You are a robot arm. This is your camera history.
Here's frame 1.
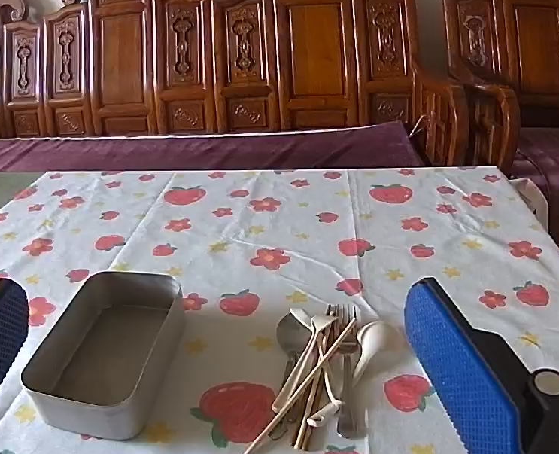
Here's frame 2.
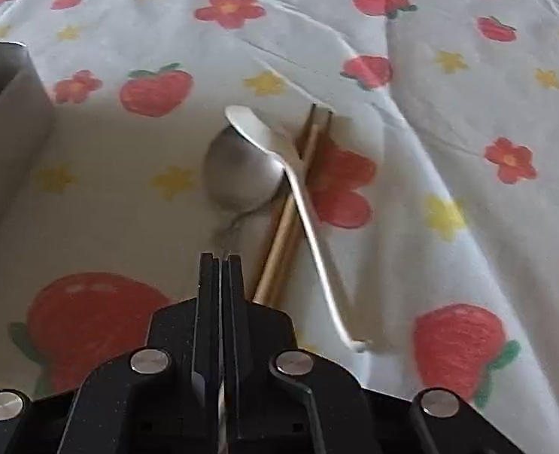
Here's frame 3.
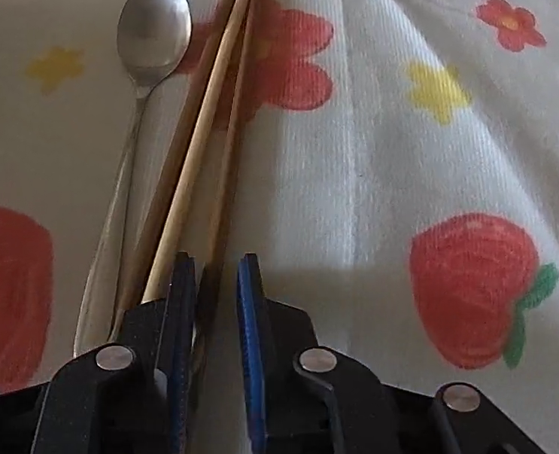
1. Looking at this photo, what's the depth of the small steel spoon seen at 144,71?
6.2 inches
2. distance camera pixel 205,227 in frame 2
9.2 inches
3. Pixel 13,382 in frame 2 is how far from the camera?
7.3 inches
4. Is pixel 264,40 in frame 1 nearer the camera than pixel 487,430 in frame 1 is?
Nope
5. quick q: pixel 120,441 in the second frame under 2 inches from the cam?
Nope
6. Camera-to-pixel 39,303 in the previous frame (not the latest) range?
8.2 inches
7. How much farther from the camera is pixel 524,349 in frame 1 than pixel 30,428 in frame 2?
15.5 inches
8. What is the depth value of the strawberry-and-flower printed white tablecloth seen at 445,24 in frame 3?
6.9 inches
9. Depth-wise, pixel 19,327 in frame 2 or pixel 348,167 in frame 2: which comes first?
Pixel 19,327 in frame 2
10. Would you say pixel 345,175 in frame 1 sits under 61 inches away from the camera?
Yep
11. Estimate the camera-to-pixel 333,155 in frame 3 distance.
5.9 inches
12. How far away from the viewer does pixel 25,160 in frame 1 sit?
54.7 inches
